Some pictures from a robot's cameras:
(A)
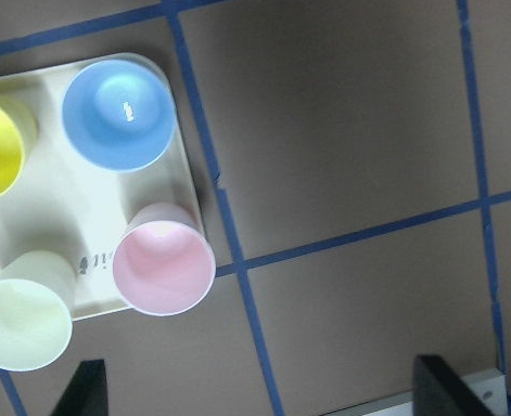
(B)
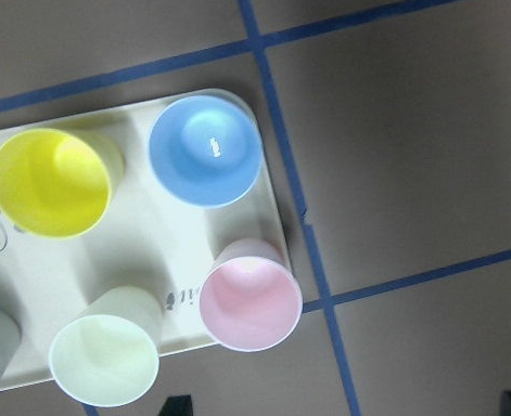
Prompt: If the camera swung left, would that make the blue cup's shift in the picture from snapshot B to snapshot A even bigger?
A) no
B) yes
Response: A

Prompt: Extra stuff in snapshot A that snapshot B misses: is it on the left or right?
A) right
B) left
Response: A

